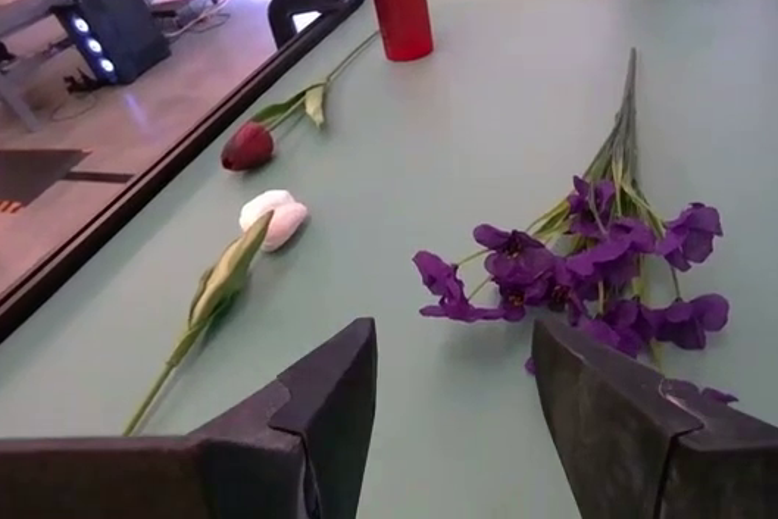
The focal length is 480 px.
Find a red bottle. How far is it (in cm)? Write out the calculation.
Position in the image: (416, 34)
Edges: (379, 27), (429, 19)
Size in the image = sqrt((429 - 379)**2 + (27 - 19)**2) = 51 px
Actual size ~ 4.9 cm
Depth = focal length * actual size / size in the image = 480 * 4.9 / 51 = 46.1 cm
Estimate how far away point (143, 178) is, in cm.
38.1
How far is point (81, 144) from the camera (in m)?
2.50
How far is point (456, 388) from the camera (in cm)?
22.1
